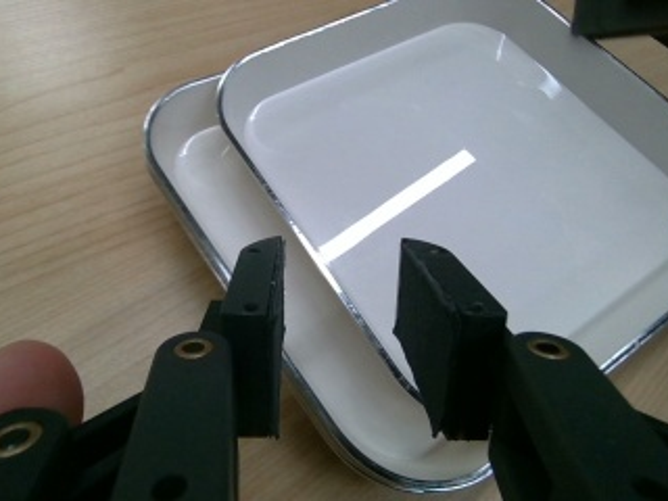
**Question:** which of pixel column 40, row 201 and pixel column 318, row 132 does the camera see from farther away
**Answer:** pixel column 318, row 132

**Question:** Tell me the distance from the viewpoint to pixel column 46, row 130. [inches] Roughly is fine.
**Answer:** 6

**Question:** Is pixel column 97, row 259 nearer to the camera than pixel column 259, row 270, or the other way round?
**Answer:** pixel column 259, row 270

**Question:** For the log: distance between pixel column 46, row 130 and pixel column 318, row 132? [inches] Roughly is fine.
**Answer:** 4

